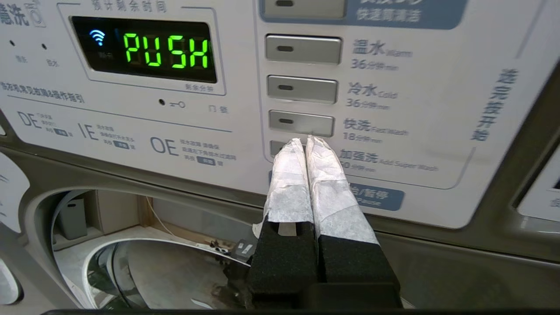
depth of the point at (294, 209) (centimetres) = 9.3
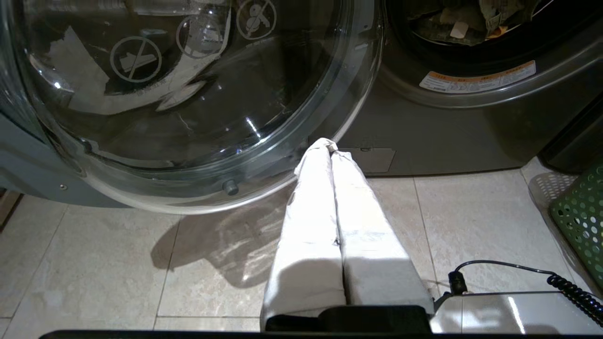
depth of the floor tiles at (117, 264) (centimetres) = 79.7
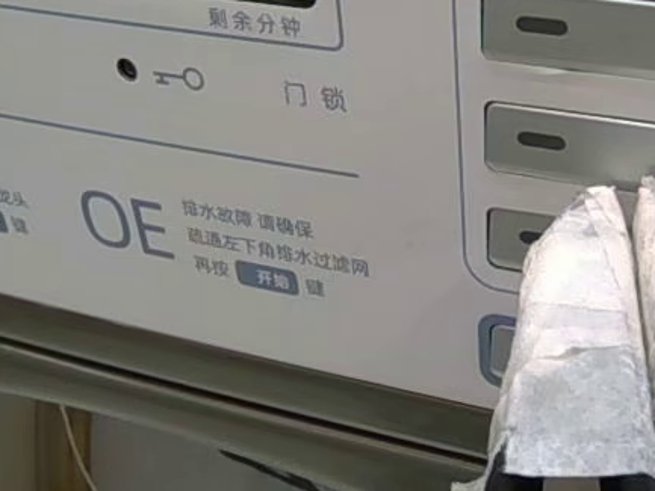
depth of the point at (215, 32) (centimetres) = 17.0
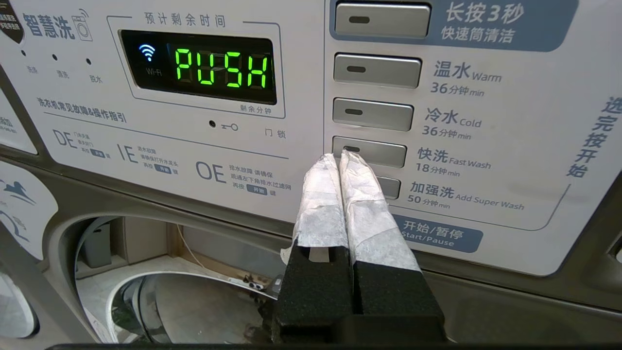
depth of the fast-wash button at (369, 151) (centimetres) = 14.0
